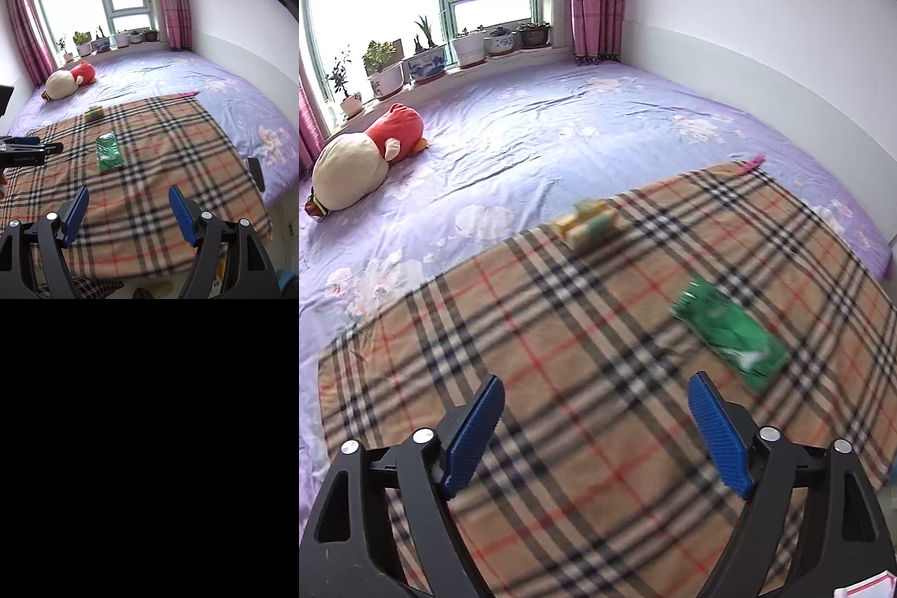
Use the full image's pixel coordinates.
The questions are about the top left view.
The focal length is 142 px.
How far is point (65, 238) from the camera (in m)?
0.06
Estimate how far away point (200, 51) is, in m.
1.23
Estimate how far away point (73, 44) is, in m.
1.33
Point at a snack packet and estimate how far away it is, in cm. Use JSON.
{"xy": [94, 112], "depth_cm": 34.2}
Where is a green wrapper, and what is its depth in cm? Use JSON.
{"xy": [108, 154], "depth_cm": 25.4}
